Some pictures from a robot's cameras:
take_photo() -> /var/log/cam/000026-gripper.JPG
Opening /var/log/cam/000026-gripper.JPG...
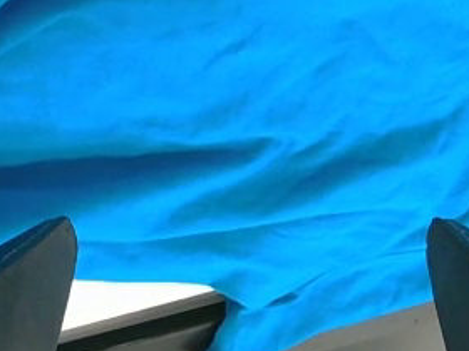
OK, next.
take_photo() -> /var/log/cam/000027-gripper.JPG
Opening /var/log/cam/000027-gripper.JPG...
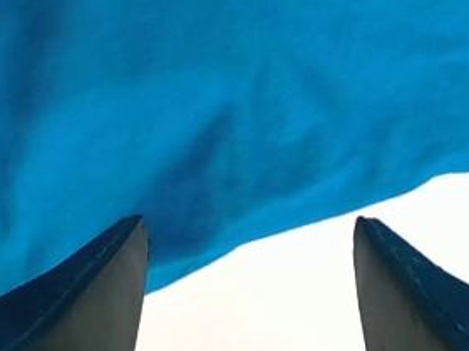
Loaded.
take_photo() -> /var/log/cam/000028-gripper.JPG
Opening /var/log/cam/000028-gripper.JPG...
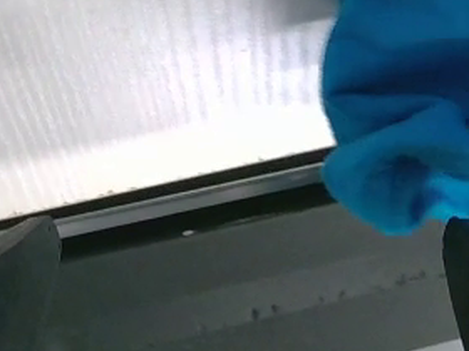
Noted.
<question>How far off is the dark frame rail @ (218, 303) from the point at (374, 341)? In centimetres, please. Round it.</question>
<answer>10 centimeters</answer>
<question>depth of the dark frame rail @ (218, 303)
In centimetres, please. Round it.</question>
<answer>27 centimeters</answer>
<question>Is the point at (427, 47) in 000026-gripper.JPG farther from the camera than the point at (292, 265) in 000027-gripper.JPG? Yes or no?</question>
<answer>no</answer>
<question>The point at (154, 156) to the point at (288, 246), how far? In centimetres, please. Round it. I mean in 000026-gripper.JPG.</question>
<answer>9 centimeters</answer>
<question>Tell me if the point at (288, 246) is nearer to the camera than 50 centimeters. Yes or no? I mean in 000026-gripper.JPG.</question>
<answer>yes</answer>
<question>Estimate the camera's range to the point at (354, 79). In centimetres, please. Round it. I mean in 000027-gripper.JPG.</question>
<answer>22 centimeters</answer>
